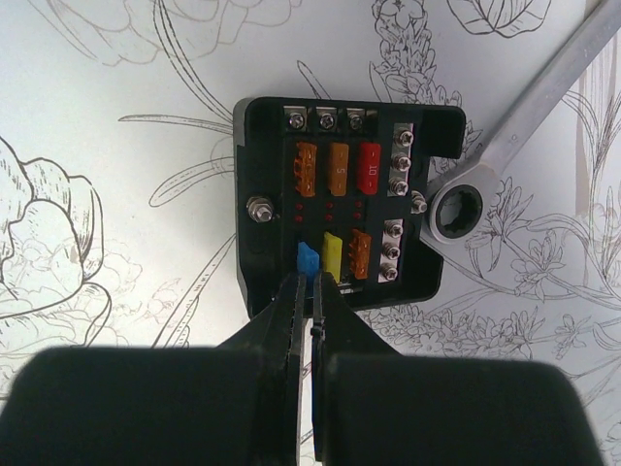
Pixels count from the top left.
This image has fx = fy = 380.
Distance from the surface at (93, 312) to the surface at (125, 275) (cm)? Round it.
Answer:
2
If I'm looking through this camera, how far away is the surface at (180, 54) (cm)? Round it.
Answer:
14
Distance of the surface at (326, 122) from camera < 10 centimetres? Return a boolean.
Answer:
False
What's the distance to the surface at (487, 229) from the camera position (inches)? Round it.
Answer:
9
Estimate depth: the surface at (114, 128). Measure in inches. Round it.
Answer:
6
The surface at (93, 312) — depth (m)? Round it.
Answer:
0.16
